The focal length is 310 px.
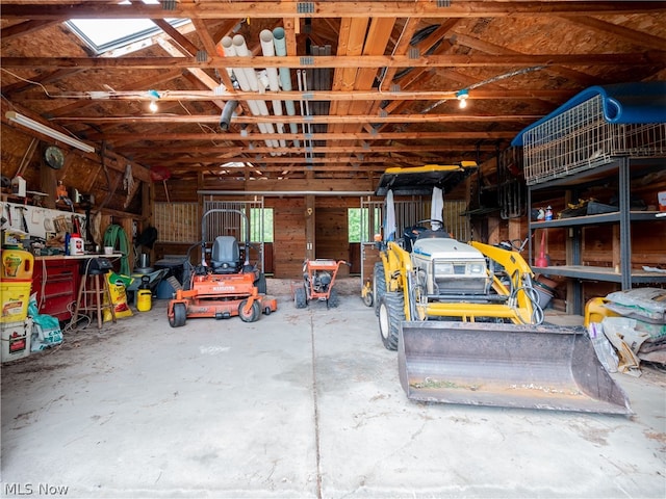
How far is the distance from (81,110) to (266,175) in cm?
414

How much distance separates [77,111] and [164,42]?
208cm

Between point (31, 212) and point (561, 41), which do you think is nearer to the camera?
point (561, 41)

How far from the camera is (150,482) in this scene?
1337 mm

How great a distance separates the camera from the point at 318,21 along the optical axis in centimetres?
324

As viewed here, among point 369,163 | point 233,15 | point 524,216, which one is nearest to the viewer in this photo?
point 233,15

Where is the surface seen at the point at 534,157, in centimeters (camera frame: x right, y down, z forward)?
(254, -116, 385)

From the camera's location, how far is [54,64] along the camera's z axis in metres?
2.94

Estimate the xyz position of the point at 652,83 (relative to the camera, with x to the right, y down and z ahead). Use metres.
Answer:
(2.74, -1.42, 2.62)

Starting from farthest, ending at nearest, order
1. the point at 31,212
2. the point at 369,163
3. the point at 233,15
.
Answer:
the point at 369,163 → the point at 31,212 → the point at 233,15

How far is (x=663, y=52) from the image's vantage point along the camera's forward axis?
9.10ft

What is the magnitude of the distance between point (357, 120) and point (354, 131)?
0.73m

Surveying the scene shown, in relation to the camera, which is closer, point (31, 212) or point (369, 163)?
point (31, 212)

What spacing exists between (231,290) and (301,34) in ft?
10.7

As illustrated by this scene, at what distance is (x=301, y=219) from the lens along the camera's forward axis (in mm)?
9414

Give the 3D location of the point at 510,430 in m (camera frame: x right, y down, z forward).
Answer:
(0.99, 1.01, 1.70)

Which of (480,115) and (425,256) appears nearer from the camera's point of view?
(425,256)

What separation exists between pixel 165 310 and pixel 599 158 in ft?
19.8

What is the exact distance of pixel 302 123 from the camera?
171 inches

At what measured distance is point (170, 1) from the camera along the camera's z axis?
2.21m

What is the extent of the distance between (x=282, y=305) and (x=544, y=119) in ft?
15.2

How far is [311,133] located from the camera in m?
4.88

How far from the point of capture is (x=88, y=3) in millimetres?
2354
